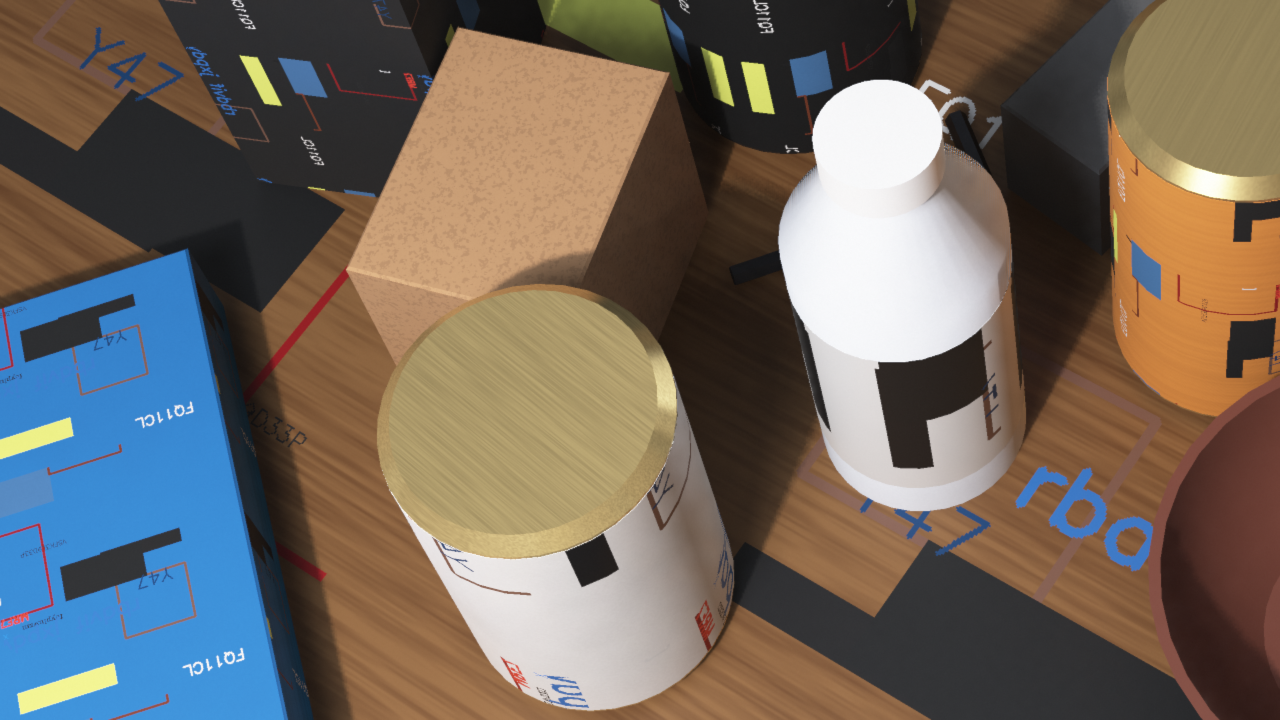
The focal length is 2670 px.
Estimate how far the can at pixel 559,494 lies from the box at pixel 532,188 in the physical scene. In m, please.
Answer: 0.114
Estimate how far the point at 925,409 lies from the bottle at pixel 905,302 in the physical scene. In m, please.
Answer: 0.049
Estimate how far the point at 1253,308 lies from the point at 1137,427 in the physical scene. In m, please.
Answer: 0.072
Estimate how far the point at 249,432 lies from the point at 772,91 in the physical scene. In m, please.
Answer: 0.181
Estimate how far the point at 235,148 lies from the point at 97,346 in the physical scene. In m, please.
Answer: 0.097
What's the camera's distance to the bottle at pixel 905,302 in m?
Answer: 0.638
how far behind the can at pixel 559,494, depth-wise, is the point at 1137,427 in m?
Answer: 0.104
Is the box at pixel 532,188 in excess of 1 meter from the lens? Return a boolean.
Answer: False
